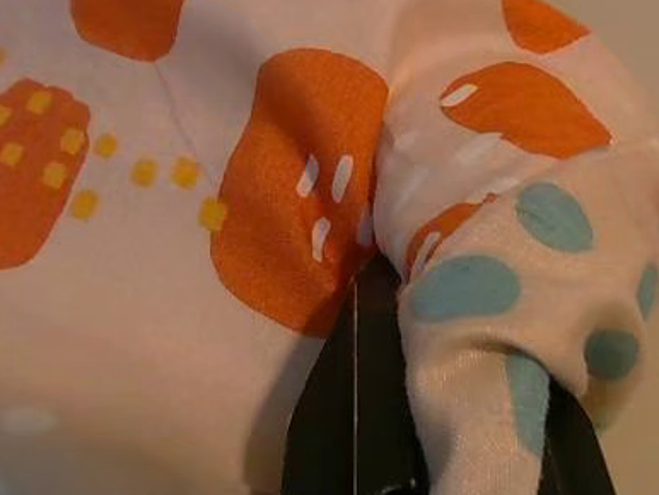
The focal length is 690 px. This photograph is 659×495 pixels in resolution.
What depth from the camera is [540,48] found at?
0.396ft

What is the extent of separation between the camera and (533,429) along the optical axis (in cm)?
6.5

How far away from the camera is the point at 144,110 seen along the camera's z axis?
12.4 cm

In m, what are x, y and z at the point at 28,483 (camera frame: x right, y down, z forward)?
(-0.034, 0.027, 0.083)

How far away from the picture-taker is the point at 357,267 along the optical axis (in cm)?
10.4

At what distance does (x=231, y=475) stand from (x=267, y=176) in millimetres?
46

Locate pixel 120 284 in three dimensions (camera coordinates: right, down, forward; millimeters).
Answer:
(-32, 5, 109)

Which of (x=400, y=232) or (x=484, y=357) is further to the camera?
(x=400, y=232)

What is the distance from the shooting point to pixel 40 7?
132 millimetres

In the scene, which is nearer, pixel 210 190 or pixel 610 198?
pixel 610 198

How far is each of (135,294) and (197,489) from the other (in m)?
0.03

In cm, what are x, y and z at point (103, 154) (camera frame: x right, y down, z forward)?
(-3.9, -1.6, 12.2)

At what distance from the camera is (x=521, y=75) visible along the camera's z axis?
11.1cm

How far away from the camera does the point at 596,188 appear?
0.08 m

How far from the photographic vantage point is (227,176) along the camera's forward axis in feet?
0.38

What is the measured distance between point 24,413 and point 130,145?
0.05 m

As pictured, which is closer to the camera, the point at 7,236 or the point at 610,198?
the point at 610,198

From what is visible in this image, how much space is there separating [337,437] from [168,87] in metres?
0.08

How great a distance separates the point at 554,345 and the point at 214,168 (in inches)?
2.66

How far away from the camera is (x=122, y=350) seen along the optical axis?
0.10 meters
